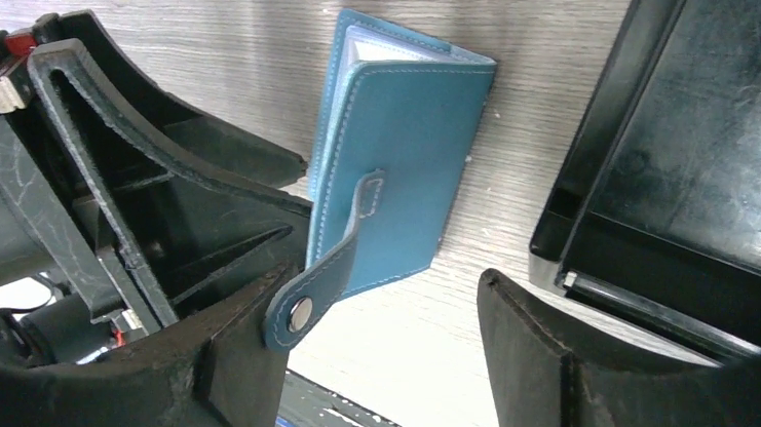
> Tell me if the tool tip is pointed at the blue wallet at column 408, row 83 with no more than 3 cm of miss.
No
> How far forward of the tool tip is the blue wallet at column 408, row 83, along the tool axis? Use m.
0.050 m more.
